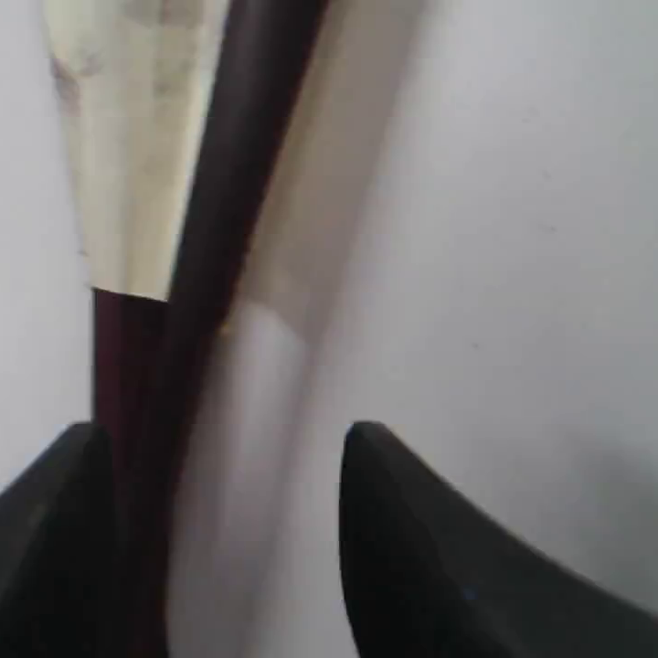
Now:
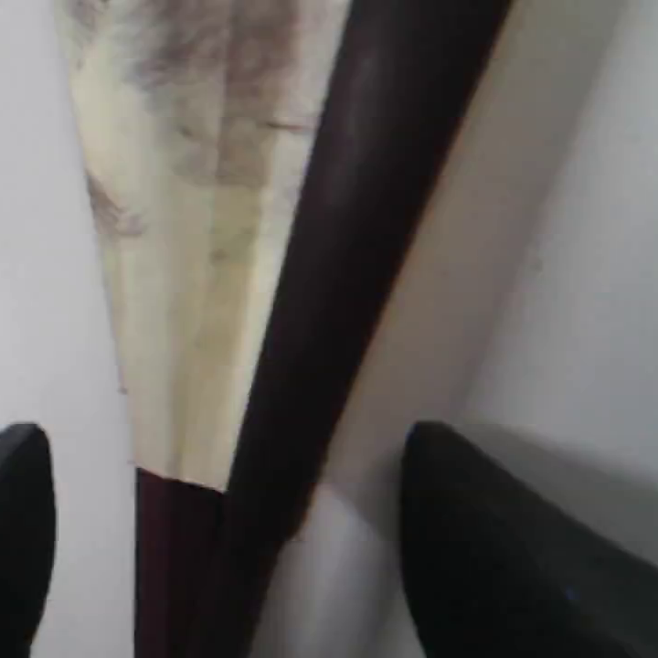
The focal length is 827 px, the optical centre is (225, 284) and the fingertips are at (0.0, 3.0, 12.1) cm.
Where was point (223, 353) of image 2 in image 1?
[165, 177]
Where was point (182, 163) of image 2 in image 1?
[130, 5]
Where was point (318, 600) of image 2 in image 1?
[250, 425]
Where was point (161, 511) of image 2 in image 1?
[114, 324]
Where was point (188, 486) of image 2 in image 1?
[136, 300]
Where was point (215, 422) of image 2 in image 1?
[158, 241]
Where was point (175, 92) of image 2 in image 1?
out of view
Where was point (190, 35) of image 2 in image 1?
out of view
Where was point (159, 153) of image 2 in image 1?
[111, 0]
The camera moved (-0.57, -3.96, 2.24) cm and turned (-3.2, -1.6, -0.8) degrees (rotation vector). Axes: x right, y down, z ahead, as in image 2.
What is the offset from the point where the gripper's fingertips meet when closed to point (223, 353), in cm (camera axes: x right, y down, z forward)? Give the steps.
Same point in image 1: (165, 177)
Lens distortion: small
Without the rotation = (165, 177) rotated by (3.2, 1.6, 0.8) degrees = (190, 129)
Shift in y = 129 - 353 = -224 px
Pixels from centre = 129 - 284 = -155 px
Depth = (focal length * move down - pixels from centre * move ahead) / shift = (827 * (-3.96) - (-155) * 2.24) / (-224) = (-3274.92 - (-347.2)) / (-224) = -2927.72 / (-224) = 13.1 cm
Right of the camera = (x - centre x) * depth / focal length = (223 - 225) * 13.1 / 827 = 0.0 cm
Down from the camera = (y - centre y) * depth / focal length = (353 - 284) * 13.1 / 827 = 1.1 cm
Offset = (right, down, depth) - fingertips = (0.0, 1.1, 13.1) - (0.0, 3.0, 12.1) = (0.0, -1.9, 1.0) cm
Would closing now pinch that exact spot? maybe
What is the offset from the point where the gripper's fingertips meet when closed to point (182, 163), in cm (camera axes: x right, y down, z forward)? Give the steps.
Same point in image 1: (130, 5)
Lens distortion: small
Without the rotation = (130, 5) rotated by (3.2, 1.6, 0.8) degrees = (156, -48)
Shift in y = -48 - 163 = -211 px
Pixels from centre = -48 - 284 = -332 px
Depth = (focal length * move down - pixels from centre * move ahead) / shift = (827 * (-3.96) - (-332) * 2.24) / (-211) = (-3274.92 - (-743.68)) / (-211) = -2531.24 / (-211) = 12.0 cm
Right of the camera = (x - centre x) * depth / focal length = (182 - 225) * 12.0 / 827 = -0.6 cm
Down from the camera = (y - centre y) * depth / focal length = (163 - 284) * 12.0 / 827 = -1.8 cm
Offset = (right, down, depth) - fingertips = (-0.6, -1.8, 12.0) - (0.0, 3.0, 12.1) = (-0.6, -4.8, -0.1) cm
Would closing now pinch that exact spot? no
